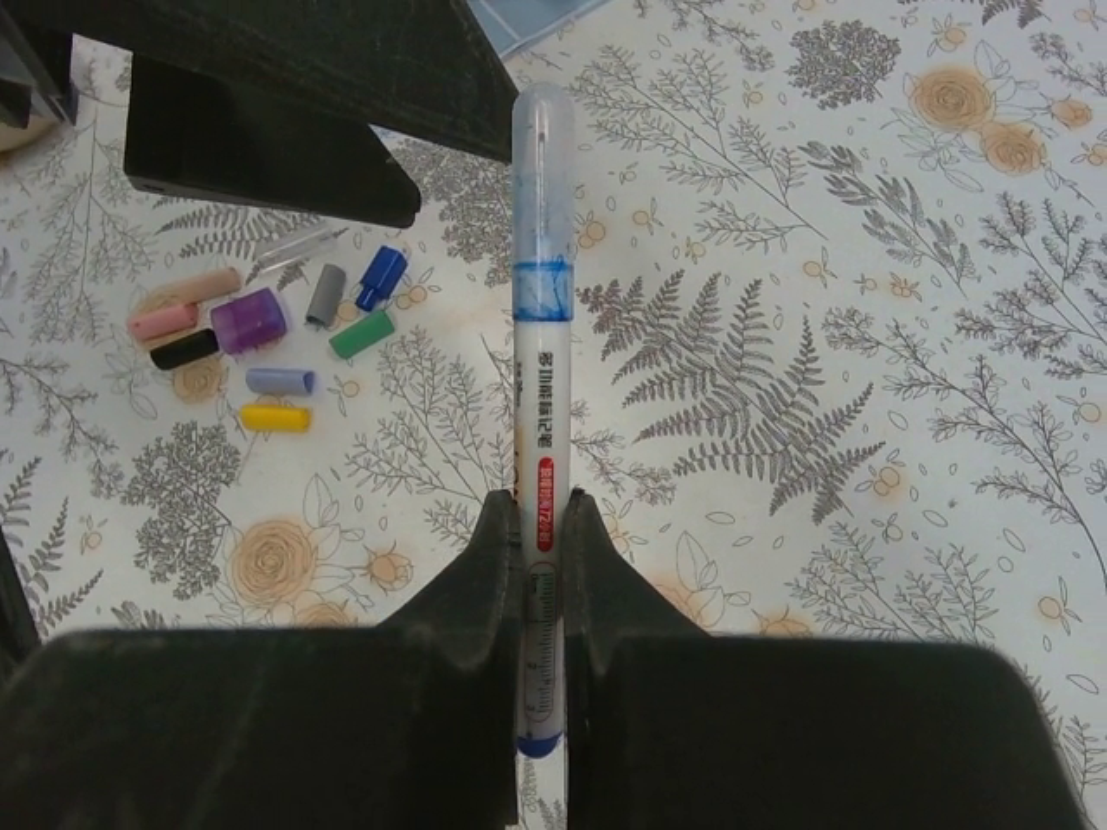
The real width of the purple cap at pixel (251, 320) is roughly 3 centimetres.
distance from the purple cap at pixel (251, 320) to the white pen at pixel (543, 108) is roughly 26 centimetres
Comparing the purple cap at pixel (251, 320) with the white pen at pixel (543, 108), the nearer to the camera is the white pen.
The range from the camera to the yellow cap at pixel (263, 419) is 32 centimetres.
